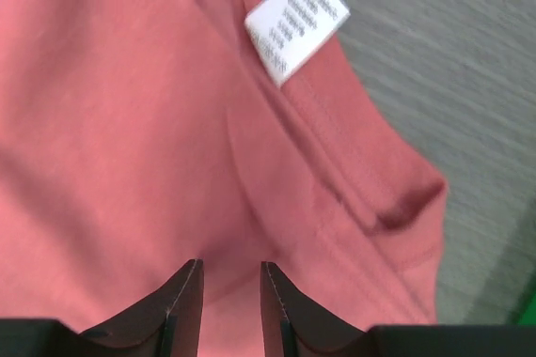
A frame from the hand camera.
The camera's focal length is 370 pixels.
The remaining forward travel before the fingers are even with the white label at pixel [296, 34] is 5.8 centimetres.
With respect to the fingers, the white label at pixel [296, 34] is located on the right.
